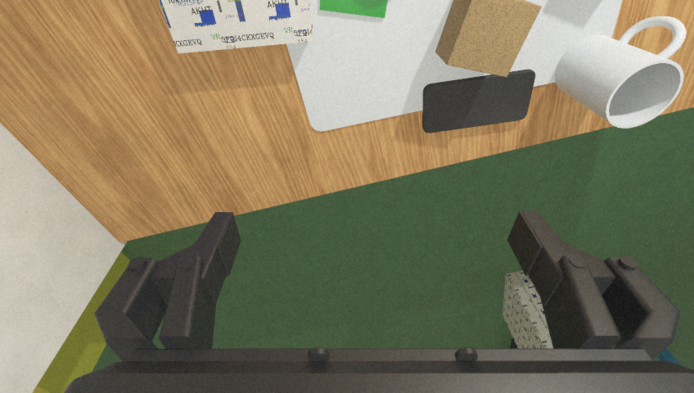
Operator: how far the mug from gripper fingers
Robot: About 41.0 centimeters.
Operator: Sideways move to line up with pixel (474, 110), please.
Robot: Right 17.0 centimeters.
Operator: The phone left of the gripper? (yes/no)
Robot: No.
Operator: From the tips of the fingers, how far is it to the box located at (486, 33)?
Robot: About 33.9 centimeters.
